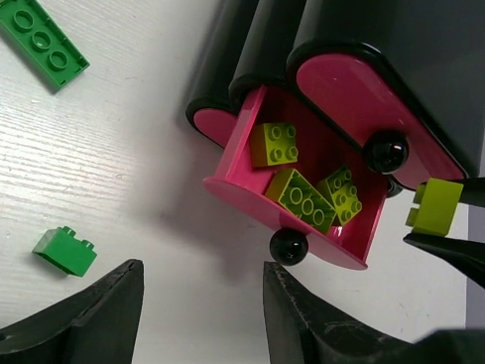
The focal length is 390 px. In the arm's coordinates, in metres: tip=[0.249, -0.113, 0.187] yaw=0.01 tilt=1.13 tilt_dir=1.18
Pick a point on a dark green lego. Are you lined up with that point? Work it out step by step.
Dark green lego: at (19, 16)
Spot straight below the gripper: (73, 267)
Offset right in the picture ≈ -0.039 m
Offset up in the picture ≈ 0.172 m
Picture right, in the arm's axes = (cos(yaw), sin(yaw)) = (cos(0.01), sin(0.01)) = (1.000, 0.010)
Picture up, in the arm's axes = (-sin(yaw), cos(yaw)) = (-0.010, 1.000)
Move = offset right × picture right + offset up × picture up = -0.039 × (1.000, 0.010) + 0.172 × (-0.010, 1.000) = (-0.041, 0.172) m
New position = tip + move = (0.249, -0.113) + (-0.041, 0.172) = (0.208, 0.059) m
Distance to move = √((-0.041)² + 0.172²) = 0.177 m
Lined up (within 0.02 m)? 0.177 ≥ 0.02, so no
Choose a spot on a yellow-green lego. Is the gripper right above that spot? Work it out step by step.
Yellow-green lego: at (437, 196)
Spot straight below the gripper: (73, 267)
Offset right in the picture ≈ 0.163 m
Offset up in the picture ≈ 0.044 m
Picture right, in the arm's axes = (cos(yaw), sin(yaw)) = (cos(0.01), sin(0.01)) = (1.000, 0.010)
Picture up, in the arm's axes = (-sin(yaw), cos(yaw)) = (-0.010, 1.000)
Move = offset right × picture right + offset up × picture up = 0.163 × (1.000, 0.010) + 0.044 × (-0.010, 1.000) = (0.163, 0.046) m
New position = tip + move = (0.249, -0.113) + (0.163, 0.046) = (0.412, -0.067) m
Distance to move = √(0.163² + 0.046²) = 0.169 m
Lined up (within 0.02 m)? 0.169 ≥ 0.02, so no
